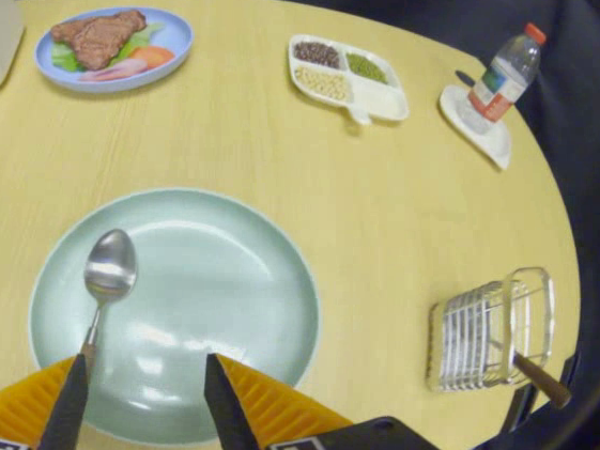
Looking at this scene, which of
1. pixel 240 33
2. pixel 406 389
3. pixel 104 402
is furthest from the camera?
pixel 240 33

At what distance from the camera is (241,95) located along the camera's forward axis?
373 millimetres

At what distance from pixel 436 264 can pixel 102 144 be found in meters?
0.366

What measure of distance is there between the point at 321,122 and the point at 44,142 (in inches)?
12.06

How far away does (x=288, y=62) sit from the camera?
0.434 meters

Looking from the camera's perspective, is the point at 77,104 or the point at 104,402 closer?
the point at 104,402

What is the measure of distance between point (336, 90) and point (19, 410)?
441 millimetres

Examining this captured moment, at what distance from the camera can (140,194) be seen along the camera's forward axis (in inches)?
9.41

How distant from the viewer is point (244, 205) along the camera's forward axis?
266 millimetres

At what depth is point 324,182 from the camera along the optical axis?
0.342 m

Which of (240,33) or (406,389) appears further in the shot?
(240,33)

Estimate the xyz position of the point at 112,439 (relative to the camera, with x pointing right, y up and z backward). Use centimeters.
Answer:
(-11.2, -18.6, -17.7)

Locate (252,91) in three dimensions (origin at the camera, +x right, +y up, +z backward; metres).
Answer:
(-0.045, 0.181, -0.383)

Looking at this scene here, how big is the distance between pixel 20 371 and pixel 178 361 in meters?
0.123

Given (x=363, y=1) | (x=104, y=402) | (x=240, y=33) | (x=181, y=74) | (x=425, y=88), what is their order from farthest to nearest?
(x=363, y=1), (x=425, y=88), (x=240, y=33), (x=181, y=74), (x=104, y=402)

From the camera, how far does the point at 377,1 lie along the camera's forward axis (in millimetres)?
655

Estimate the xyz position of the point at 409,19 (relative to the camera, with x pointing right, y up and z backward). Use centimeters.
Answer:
(35.8, 56.8, -70.7)

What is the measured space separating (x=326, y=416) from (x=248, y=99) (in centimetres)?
36.7

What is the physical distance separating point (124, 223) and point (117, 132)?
0.132 metres

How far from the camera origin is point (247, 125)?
1.151ft

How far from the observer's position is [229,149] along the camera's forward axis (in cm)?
32.8

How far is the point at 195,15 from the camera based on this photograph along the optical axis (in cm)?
45.7

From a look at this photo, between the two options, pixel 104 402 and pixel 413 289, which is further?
pixel 413 289
